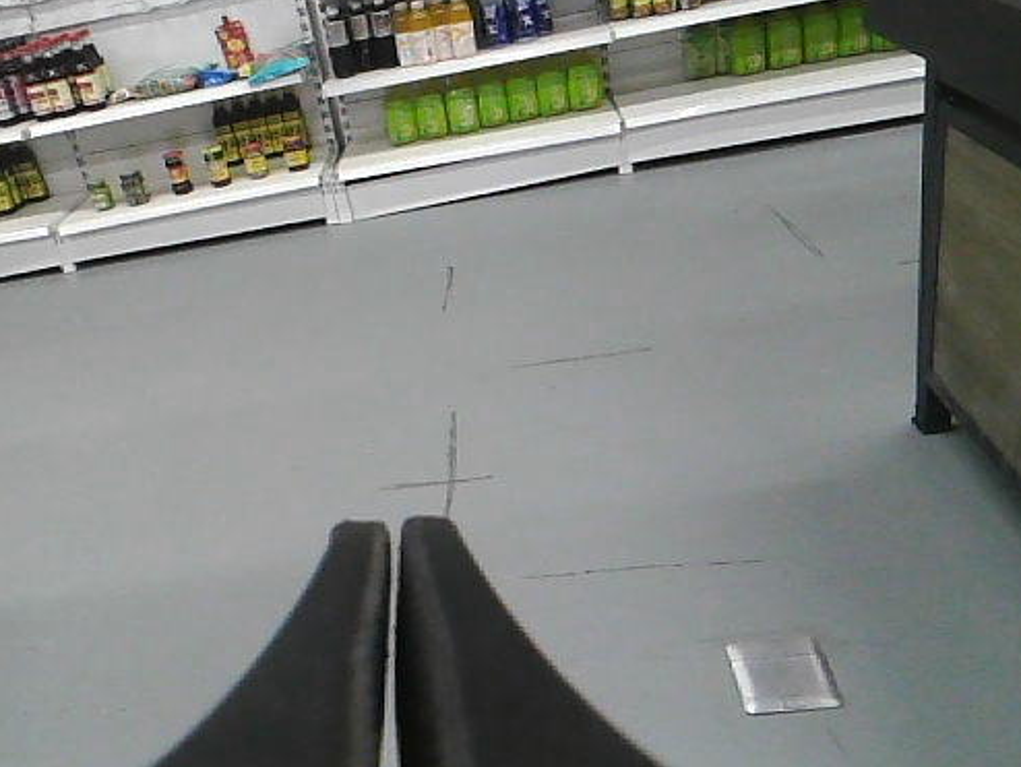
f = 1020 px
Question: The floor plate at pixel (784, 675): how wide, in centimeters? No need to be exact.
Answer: 12 centimeters

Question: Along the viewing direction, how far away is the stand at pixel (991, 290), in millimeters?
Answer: 1370 millimeters

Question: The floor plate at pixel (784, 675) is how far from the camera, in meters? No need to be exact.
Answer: 1.29 meters

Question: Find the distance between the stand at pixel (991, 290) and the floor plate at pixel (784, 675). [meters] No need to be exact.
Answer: 0.58 meters

